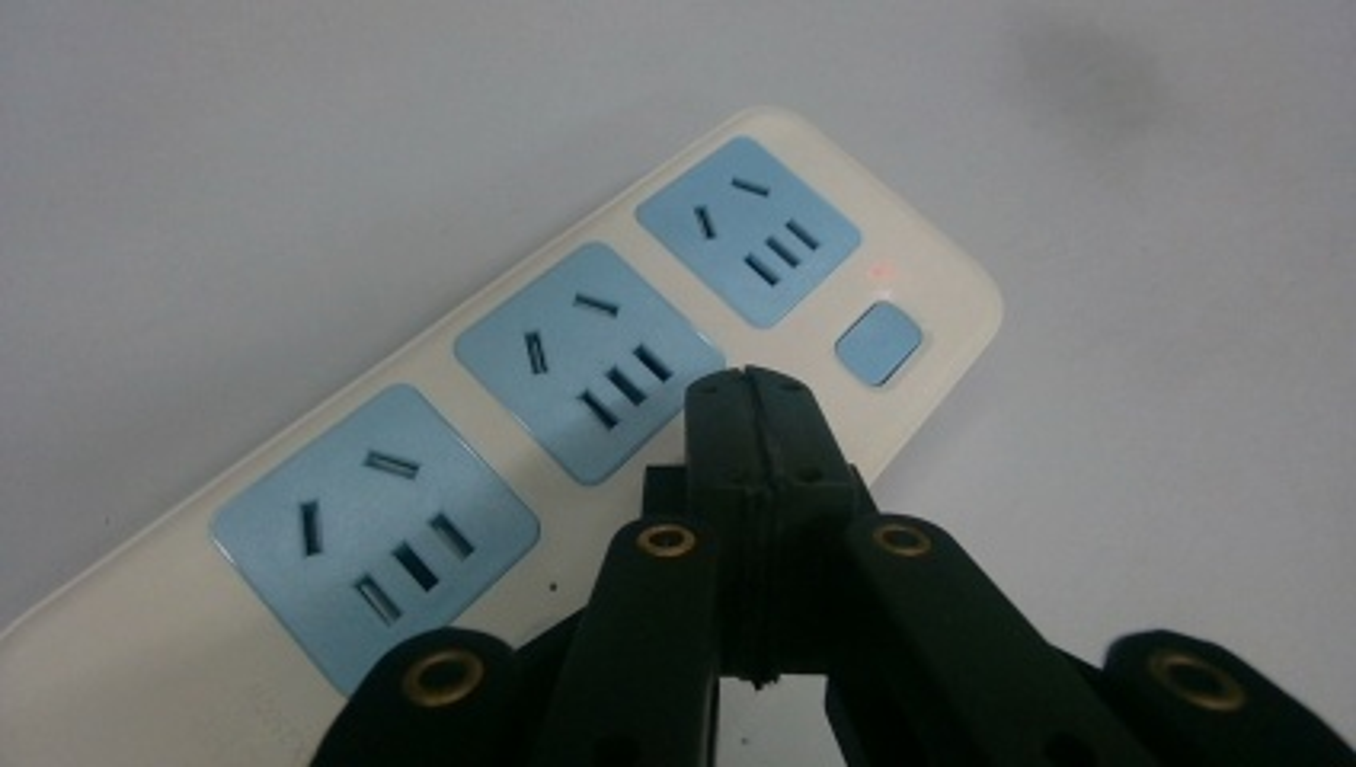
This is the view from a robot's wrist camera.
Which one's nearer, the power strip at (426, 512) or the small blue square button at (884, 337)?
The power strip.
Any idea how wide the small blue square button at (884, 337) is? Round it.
1 cm.
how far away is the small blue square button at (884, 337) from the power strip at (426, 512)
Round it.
8 cm.
